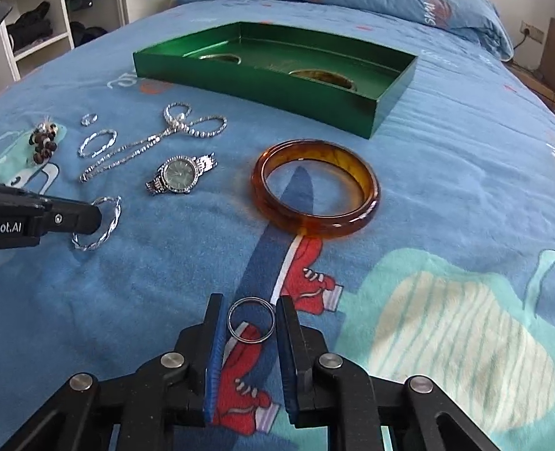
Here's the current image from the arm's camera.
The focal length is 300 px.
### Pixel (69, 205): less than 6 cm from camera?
no

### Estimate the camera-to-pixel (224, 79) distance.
25.9 cm

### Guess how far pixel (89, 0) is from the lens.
103.3 cm

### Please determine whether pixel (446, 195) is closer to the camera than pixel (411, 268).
no

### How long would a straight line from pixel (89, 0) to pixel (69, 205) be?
173.3 cm

